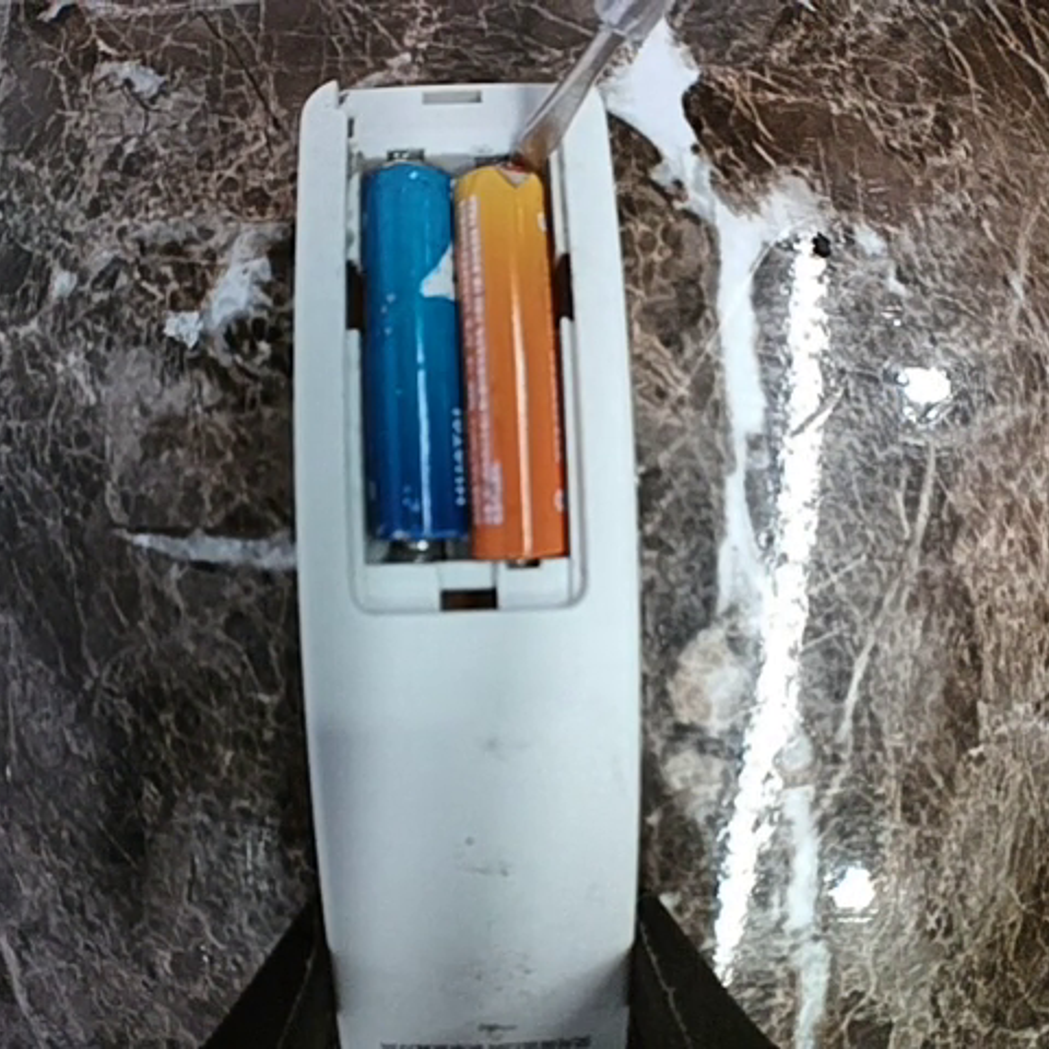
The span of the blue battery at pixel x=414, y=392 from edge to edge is 1 cm.
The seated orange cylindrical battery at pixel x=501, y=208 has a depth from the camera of 8 cm.
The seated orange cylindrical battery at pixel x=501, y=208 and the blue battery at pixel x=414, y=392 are 2 cm apart.
